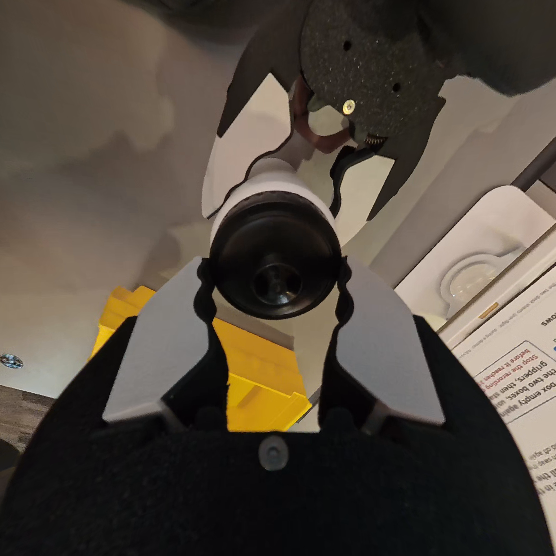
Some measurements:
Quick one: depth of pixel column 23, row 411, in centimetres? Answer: 157.1 centimetres
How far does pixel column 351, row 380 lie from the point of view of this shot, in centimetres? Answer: 6.7 centimetres
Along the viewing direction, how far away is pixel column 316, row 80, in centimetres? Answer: 12.0 centimetres
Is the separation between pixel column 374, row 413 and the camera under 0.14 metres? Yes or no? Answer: yes
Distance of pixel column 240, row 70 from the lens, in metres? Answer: 0.121 metres
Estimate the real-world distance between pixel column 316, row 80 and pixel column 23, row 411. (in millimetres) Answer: 2393 millimetres
